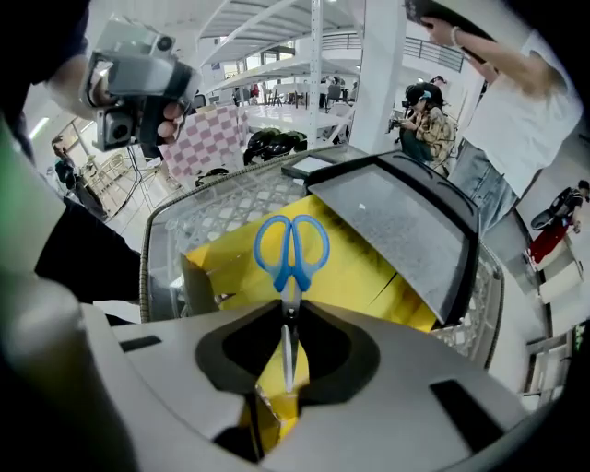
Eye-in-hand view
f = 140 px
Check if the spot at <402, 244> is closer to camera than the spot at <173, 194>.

Yes

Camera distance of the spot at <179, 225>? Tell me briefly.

Approximately 222 mm.

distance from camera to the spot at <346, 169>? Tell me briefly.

Close to 180 mm.

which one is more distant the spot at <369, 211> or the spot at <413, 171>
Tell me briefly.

The spot at <413, 171> lies farther out.

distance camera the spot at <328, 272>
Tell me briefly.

It's roughly 156 mm from the lens.

